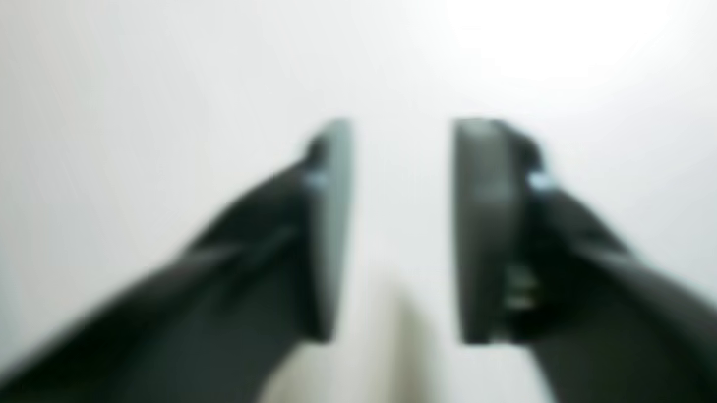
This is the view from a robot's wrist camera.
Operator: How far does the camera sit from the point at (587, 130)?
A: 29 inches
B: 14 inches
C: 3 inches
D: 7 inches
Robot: D: 7 inches
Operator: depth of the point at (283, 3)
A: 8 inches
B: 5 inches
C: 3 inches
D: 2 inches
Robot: A: 8 inches
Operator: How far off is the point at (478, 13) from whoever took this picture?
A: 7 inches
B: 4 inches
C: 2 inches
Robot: A: 7 inches
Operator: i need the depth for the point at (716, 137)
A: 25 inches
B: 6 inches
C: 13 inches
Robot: B: 6 inches
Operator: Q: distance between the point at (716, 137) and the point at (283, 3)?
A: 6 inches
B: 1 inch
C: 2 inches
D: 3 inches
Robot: A: 6 inches
